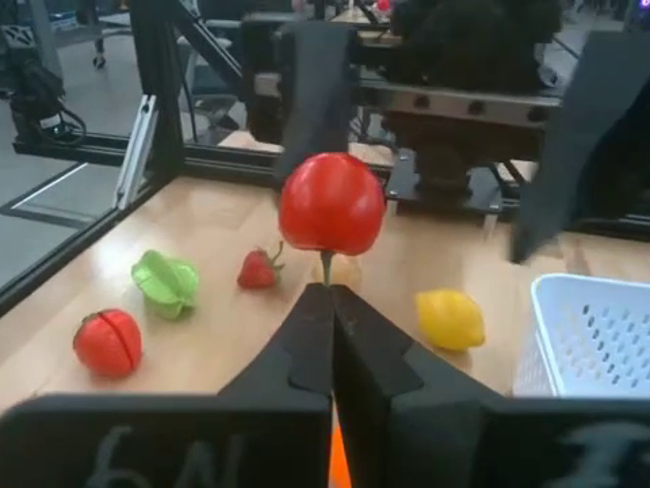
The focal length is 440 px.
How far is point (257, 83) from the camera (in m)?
0.197
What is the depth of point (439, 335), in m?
0.327
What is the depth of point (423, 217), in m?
0.506
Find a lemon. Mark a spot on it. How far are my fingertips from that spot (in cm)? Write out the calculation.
Where the fingertips would meet: at (323, 314), depth ≈ 10.9 cm
Lemon: at (450, 319), depth ≈ 32.2 cm
Forward = object depth - fingertip depth = 32.2 - 10.9 = 21.3 cm
Right of the fingertips ≈ 11.3 cm
Down from the fingertips ≈ 4.0 cm
Straight-line distance = √(forward² + right² + down²) = √(21.3² + 11.3² + 4.0²) = 24.4 cm
